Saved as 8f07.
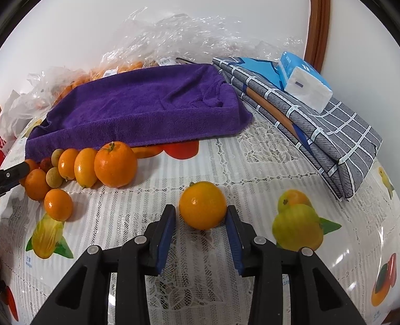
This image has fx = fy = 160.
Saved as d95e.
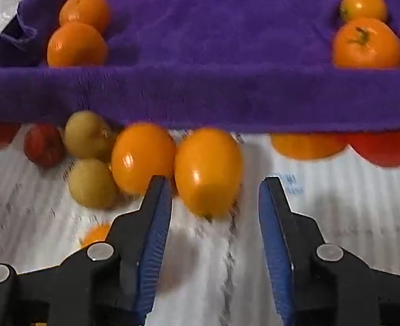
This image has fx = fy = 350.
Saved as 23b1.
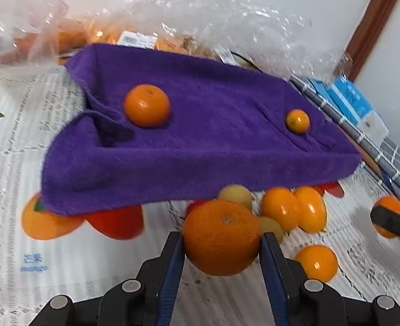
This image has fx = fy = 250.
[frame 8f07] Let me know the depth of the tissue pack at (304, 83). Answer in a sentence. The tissue pack at (304, 83) appears at a camera distance of 0.203 m.
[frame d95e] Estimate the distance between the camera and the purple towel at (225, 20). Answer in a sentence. The purple towel at (225, 20) has a depth from the camera of 0.243 m.
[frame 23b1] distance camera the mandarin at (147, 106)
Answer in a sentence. From where the picture was taken, the mandarin at (147, 106) is about 0.204 m away.
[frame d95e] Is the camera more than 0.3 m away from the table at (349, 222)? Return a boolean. false
